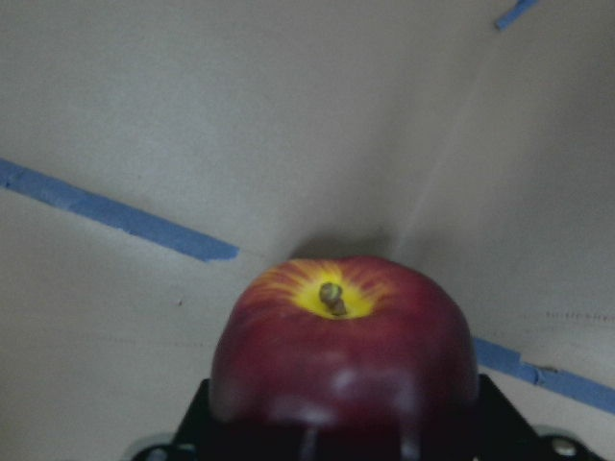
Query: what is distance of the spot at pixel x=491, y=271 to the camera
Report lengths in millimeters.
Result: ~153 mm.
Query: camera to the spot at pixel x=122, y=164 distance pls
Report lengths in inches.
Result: ~6 in.
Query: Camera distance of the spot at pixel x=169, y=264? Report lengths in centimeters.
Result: ~16 cm.
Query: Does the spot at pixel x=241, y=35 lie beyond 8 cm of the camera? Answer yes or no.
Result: Yes.
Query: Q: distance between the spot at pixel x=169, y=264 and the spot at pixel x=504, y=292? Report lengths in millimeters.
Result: ~118 mm.
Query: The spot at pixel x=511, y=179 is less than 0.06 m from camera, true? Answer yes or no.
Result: No.
